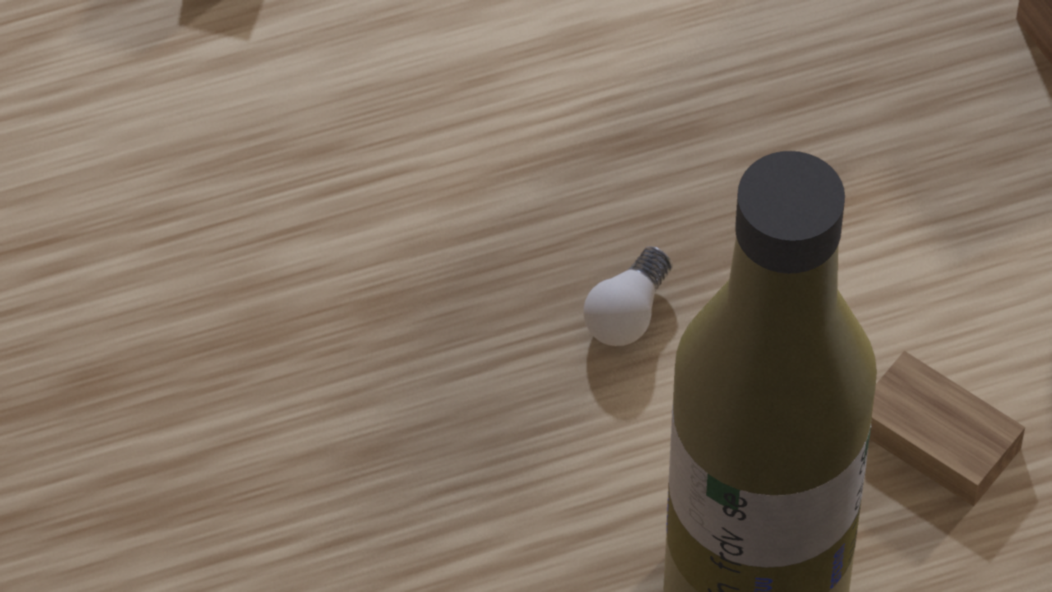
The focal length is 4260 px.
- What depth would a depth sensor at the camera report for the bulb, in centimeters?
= 141
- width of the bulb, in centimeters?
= 2
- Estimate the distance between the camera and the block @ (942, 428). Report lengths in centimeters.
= 140
